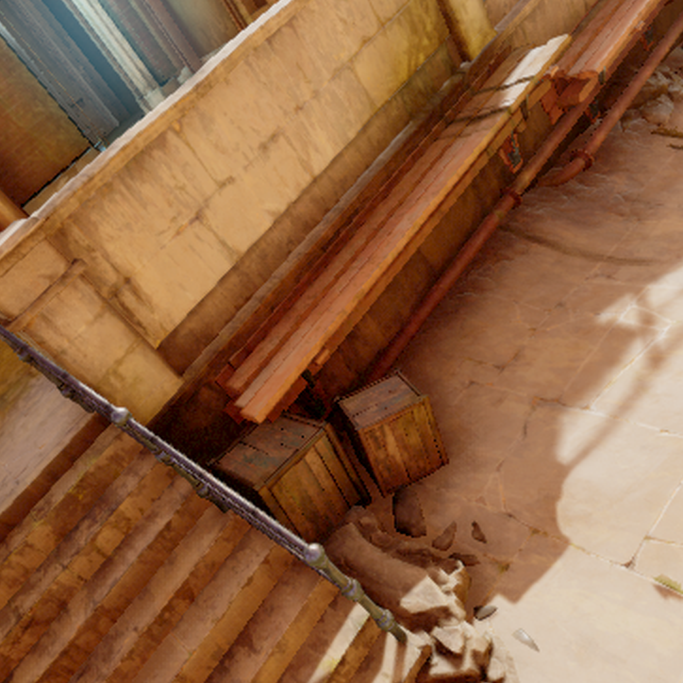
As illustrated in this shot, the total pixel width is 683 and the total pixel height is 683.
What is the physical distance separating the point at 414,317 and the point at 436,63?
2.44 m

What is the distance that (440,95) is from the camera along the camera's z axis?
19.8 ft

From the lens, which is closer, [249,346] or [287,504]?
[287,504]

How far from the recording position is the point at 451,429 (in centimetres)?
492

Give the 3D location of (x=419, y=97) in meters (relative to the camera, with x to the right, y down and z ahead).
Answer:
(0.74, -2.27, 5.97)

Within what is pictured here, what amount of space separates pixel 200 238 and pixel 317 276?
103 centimetres

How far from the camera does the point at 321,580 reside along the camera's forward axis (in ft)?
11.3

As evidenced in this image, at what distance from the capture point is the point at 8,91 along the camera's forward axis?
10198 millimetres

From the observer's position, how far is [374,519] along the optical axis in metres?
4.12

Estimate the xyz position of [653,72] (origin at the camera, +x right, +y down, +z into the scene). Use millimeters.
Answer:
(3913, -3314, 7961)

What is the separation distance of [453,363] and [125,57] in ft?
31.3

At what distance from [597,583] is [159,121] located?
13.6 feet

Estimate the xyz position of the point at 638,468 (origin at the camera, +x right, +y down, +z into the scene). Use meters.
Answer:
(1.97, 0.86, 3.95)

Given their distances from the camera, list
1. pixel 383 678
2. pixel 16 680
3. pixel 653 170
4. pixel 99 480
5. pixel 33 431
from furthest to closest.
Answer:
pixel 653 170, pixel 33 431, pixel 99 480, pixel 16 680, pixel 383 678

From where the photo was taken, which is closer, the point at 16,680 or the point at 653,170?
the point at 16,680

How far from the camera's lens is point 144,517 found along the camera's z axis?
154 inches

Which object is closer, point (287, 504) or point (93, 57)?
point (287, 504)

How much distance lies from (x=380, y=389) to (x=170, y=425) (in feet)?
5.30

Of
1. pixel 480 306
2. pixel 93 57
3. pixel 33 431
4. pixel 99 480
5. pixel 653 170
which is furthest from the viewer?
pixel 93 57

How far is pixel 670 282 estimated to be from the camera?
5.42 metres

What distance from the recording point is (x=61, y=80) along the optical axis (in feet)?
44.4

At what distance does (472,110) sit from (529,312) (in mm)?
1983

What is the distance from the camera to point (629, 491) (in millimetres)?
3831
